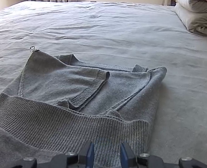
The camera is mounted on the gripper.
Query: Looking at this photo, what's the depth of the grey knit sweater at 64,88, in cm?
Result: Its depth is about 31.6 cm.
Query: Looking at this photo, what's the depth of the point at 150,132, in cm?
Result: Its depth is about 23.7 cm.
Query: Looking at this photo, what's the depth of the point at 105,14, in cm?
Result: Its depth is about 100.0 cm.
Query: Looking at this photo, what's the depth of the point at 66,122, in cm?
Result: Its depth is about 23.5 cm.
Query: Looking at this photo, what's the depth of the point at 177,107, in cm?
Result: Its depth is about 29.0 cm.
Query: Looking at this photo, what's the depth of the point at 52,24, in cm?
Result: Its depth is about 83.4 cm.
